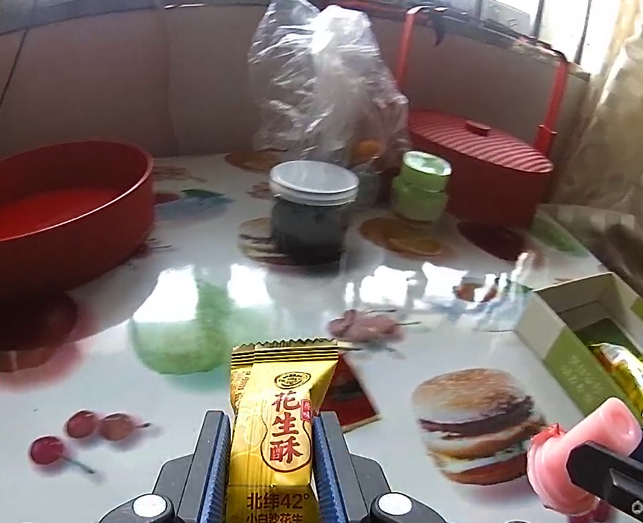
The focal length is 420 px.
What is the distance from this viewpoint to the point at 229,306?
0.932ft

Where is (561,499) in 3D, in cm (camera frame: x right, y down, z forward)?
(10.6, 9.3, 13.5)

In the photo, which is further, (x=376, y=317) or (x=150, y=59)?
(x=150, y=59)

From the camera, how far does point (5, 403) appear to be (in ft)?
0.603

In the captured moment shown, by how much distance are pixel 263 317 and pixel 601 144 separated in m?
0.756

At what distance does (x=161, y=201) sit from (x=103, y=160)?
0.273 ft

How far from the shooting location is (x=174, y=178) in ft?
1.483

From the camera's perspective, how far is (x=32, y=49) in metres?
0.395

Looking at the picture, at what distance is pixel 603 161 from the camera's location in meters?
0.677

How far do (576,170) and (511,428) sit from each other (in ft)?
2.196

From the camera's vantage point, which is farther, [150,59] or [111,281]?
[150,59]

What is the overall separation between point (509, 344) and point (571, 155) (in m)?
0.610

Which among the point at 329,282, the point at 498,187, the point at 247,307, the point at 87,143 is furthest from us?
the point at 498,187

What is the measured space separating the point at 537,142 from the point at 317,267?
40.7cm

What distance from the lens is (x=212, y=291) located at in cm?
29.4

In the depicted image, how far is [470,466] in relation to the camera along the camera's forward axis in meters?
0.203

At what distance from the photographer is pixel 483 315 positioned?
0.317 meters

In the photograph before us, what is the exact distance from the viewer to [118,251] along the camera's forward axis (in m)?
0.300

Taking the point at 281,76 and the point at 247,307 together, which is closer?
the point at 247,307

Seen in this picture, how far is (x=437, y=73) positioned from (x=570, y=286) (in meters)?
0.406

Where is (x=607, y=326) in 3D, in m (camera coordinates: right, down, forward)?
(0.275, 0.050, 0.329)

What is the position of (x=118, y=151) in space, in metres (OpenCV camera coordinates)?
(-0.203, -0.119, 0.387)

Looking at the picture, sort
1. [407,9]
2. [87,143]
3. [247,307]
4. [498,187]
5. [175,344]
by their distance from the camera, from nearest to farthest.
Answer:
[175,344] < [247,307] < [87,143] < [498,187] < [407,9]
